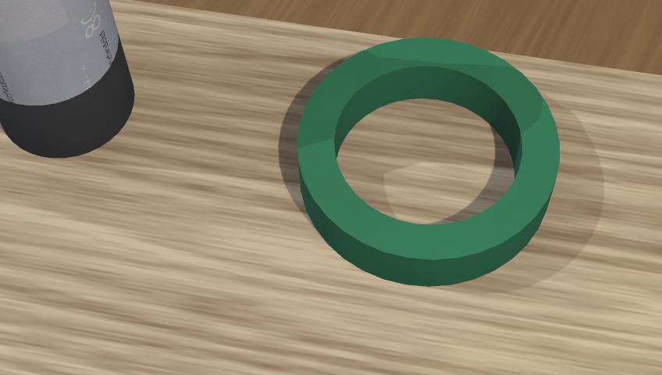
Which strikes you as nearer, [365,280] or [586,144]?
[365,280]

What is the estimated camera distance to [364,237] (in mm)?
424

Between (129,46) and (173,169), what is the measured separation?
2.76 inches

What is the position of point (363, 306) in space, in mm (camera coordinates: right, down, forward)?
(13, 47, 435)

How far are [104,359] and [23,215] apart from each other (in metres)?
0.076

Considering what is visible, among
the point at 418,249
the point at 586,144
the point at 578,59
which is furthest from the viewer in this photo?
the point at 578,59

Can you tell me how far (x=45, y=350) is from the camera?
0.428m

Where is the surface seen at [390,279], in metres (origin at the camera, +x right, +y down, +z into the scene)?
(0.024, 0.037, 0.439)

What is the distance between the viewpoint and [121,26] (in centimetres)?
50.8

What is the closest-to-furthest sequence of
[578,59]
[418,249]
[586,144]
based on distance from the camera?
[418,249], [586,144], [578,59]

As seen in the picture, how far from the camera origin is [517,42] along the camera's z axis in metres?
0.819

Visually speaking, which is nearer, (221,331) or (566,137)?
(221,331)

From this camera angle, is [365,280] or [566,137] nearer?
[365,280]

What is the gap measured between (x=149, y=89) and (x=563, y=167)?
18.4 centimetres

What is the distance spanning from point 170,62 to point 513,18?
400 mm

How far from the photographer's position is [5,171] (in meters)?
0.469

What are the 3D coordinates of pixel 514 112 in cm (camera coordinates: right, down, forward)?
(7.5, -3.1, 45.2)

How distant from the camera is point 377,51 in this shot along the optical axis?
18.45 inches

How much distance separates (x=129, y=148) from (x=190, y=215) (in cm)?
4.4

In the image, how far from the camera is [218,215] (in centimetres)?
45.7

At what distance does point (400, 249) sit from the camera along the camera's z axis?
16.57 inches

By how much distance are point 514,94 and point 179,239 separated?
0.151m

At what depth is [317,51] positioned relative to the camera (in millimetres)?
499
